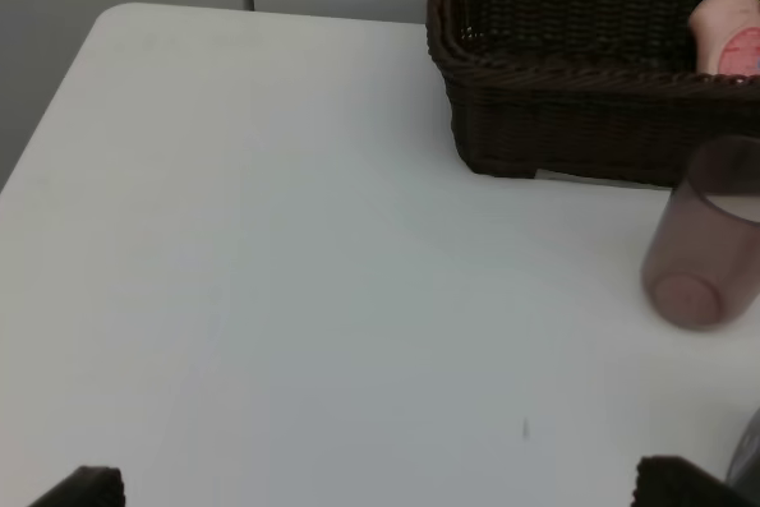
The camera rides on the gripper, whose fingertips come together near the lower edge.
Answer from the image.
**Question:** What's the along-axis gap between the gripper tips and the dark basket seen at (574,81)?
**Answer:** 358 mm

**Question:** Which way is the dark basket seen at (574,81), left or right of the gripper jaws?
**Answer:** right

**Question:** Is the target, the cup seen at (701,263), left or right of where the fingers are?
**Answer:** right

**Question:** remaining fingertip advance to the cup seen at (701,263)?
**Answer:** 288 mm

